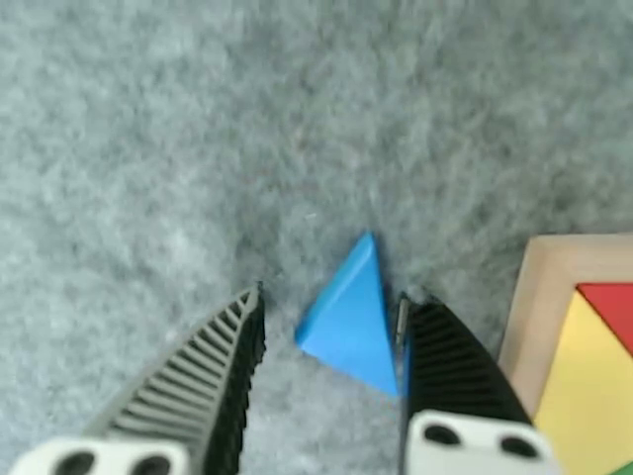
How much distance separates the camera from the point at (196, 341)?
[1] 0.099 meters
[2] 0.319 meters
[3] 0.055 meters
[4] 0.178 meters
1
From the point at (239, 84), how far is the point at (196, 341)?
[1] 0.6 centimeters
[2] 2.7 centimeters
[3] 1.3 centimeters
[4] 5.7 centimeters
4
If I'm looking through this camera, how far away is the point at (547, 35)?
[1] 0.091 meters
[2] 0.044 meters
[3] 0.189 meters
1
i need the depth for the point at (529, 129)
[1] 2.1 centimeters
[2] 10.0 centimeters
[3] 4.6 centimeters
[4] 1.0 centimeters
2
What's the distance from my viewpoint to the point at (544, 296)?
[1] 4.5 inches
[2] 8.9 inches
1
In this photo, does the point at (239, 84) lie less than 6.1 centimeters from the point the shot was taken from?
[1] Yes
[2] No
2
